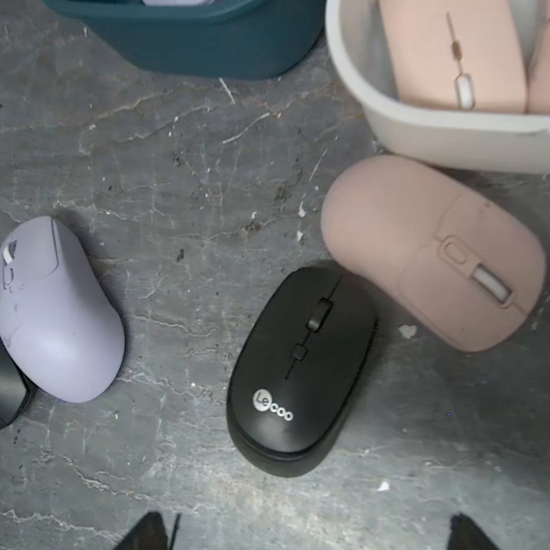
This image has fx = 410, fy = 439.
Starting above the pale pink oval mouse at 413,231, does the gripper need to move right in the image to reach the black mouse at 303,353? no
With pixel x growing to the right, is the x of the black mouse at 303,353 minus the x of the pale pink oval mouse at 413,231 negative or positive? negative
If this photo were rotated 180 degrees, which would then sit nearer the top edge, the pale pink oval mouse at 413,231 or the black mouse at 303,353? the black mouse
